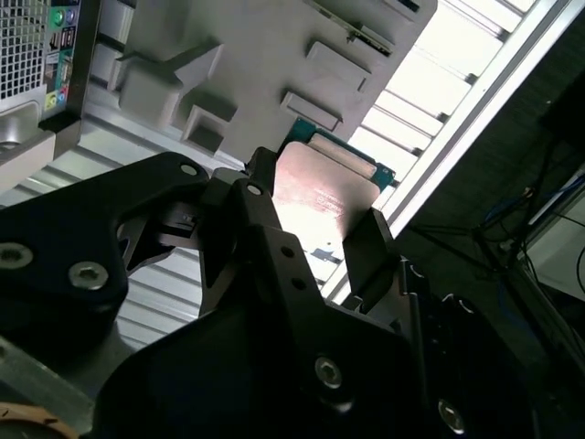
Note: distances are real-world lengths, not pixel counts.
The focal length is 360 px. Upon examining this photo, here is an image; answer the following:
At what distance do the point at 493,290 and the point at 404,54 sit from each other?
1508mm

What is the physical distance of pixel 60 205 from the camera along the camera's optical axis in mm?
75

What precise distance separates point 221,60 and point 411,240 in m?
1.190

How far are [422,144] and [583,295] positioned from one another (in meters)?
1.465

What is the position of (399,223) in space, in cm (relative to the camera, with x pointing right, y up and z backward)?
(12.2, -0.8, -40.7)

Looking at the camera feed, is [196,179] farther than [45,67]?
No

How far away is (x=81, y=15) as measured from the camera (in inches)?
11.52

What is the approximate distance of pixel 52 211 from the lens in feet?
0.239

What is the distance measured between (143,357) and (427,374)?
2.19 inches

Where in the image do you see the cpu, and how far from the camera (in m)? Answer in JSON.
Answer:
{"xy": [322, 192], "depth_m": 0.148}

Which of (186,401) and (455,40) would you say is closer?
(186,401)

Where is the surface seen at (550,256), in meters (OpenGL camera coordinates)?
(0.919, -0.142, -1.269)

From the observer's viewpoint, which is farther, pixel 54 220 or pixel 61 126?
pixel 61 126

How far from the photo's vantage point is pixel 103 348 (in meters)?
0.065

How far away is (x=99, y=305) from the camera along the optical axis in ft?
0.201

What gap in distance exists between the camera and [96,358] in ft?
0.205

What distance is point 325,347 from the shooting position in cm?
6.8

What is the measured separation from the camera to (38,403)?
2.28 inches
